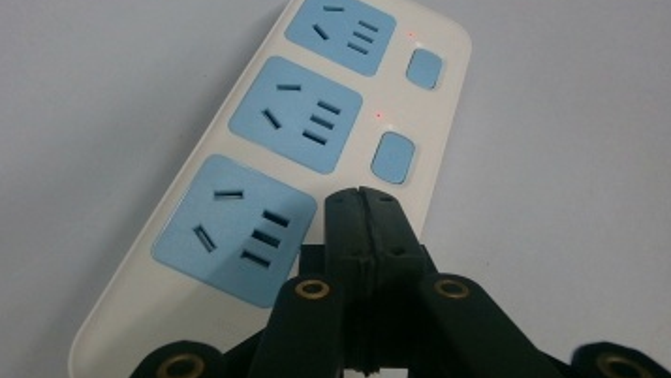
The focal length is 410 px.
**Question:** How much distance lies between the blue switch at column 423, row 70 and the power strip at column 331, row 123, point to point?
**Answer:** 2 in.

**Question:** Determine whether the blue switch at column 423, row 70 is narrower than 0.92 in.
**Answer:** Yes.

